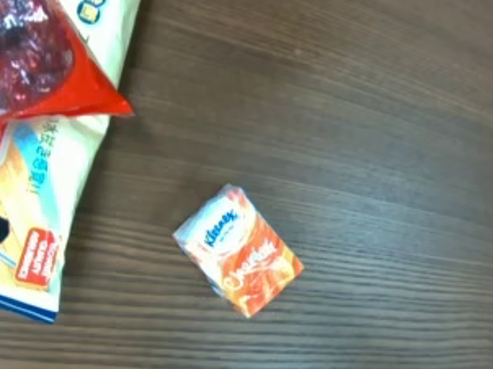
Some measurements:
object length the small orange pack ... 73 mm
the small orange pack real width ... 49 mm
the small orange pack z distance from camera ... 327 mm
